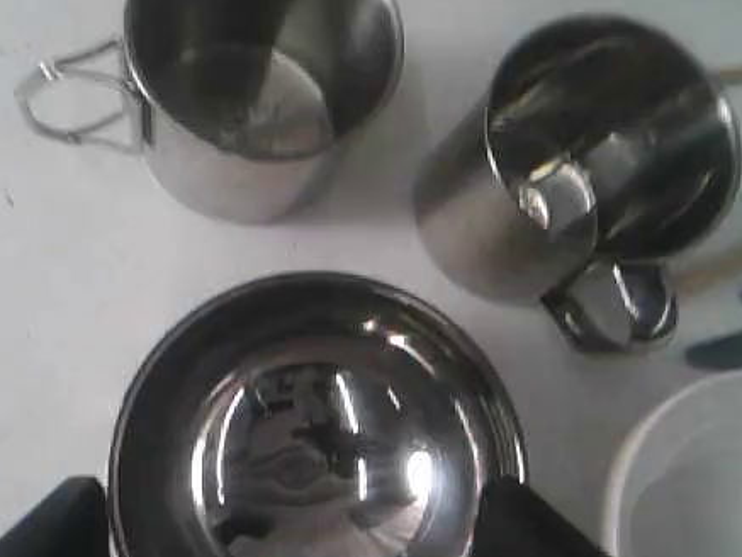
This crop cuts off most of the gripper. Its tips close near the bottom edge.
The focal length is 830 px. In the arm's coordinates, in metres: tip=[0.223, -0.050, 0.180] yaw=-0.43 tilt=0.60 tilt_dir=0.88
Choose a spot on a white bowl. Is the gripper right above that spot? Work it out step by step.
White bowl: pixel (717, 491)
Where the gripper would land: (198, 516)
Offset right in the picture ~ 0.194 m
Offset up in the picture ~ 0.010 m
Picture right, in the arm's axes = (cos(yaw), sin(yaw)) = (cos(-0.43), sin(-0.43)) = (0.909, -0.417)
Picture up, in the arm's axes = (-sin(yaw), cos(yaw)) = (0.417, 0.909)
Move = offset right * picture right + offset up * picture up = 0.194 * (0.909, -0.417) + 0.010 * (0.417, 0.909) = (0.181, -0.072) m
Target = tip + move = (0.223, -0.050) + (0.181, -0.072) = (0.404, -0.122) m
Length of the move = sqrt(0.181**2 + (-0.072)**2) = 0.195 m
Lined up (within 0.02 m)? 0.195 >= 0.02, so no
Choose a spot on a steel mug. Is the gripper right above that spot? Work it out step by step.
Steel mug: pixel (260, 50)
Where the gripper would land: (198, 516)
Offset right in the picture ~ 0.020 m
Offset up in the picture ~ 0.179 m
Picture right, in the arm's axes = (cos(yaw), sin(yaw)) = (cos(-0.43), sin(-0.43)) = (0.909, -0.417)
Picture up, in the arm's axes = (-sin(yaw), cos(yaw)) = (0.417, 0.909)
Move = offset right * picture right + offset up * picture up = 0.020 * (0.909, -0.417) + 0.179 * (0.417, 0.909) = (0.093, 0.154) m
Target = tip + move = (0.223, -0.050) + (0.093, 0.154) = (0.316, 0.104) m
Length of the move = sqrt(0.093**2 + 0.154**2) = 0.180 m
Lined up (within 0.02 m)? 0.180 >= 0.02, so no
